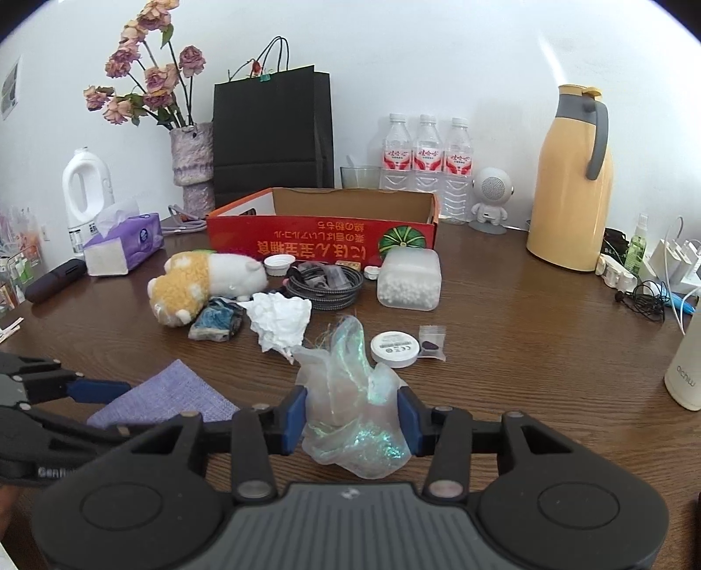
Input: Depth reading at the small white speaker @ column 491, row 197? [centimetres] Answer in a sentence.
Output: The distance between the lens and the small white speaker @ column 491, row 197 is 56.9cm.
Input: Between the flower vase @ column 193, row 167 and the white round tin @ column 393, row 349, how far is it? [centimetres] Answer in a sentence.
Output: In the real scene, the white round tin @ column 393, row 349 and the flower vase @ column 193, row 167 are separated by 65.7cm, point to point.
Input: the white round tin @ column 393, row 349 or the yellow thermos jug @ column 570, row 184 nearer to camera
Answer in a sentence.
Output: Of the white round tin @ column 393, row 349 and the yellow thermos jug @ column 570, row 184, the lower depth value goes to the white round tin.
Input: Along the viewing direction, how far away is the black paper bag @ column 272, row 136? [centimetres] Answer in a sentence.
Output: Along the camera's viewing axis, the black paper bag @ column 272, row 136 is 56.7cm out.
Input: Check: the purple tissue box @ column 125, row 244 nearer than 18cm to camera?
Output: nope
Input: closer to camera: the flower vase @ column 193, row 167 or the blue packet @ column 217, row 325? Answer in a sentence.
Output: When the flower vase @ column 193, row 167 and the blue packet @ column 217, row 325 are compared by distance to the camera, the closer is the blue packet.
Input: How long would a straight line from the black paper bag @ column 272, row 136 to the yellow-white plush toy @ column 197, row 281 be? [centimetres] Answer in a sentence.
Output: The Euclidean distance from the black paper bag @ column 272, row 136 to the yellow-white plush toy @ column 197, row 281 measures 41.4cm.
